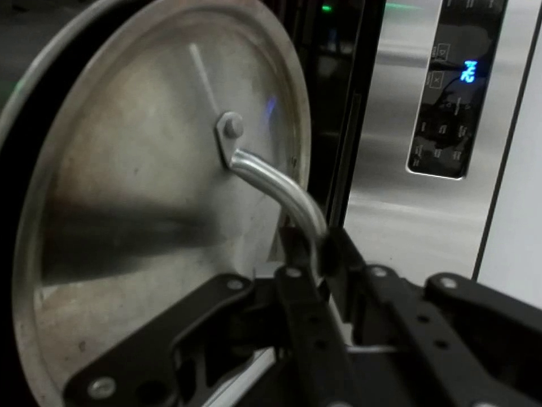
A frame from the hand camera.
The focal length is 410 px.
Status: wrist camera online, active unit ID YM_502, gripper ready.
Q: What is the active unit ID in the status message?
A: The active unit ID is YM_502.
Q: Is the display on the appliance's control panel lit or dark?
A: Lit, with blue characters
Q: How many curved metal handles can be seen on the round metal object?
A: There is one curved metal handle.
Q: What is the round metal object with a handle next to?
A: It is next to an appliance with a stainless steel front and a black control panel.
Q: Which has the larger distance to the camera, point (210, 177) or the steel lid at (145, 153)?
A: Point (210, 177).
